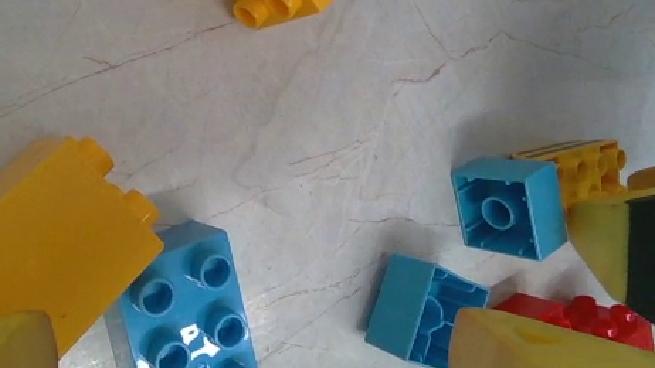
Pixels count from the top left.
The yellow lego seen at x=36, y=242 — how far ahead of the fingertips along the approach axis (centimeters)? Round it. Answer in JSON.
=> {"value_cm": 2}
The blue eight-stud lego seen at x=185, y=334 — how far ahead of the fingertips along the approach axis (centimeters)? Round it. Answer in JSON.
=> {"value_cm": 3}
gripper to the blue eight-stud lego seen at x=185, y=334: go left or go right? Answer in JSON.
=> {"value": "left"}
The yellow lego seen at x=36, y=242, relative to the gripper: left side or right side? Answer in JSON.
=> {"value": "left"}
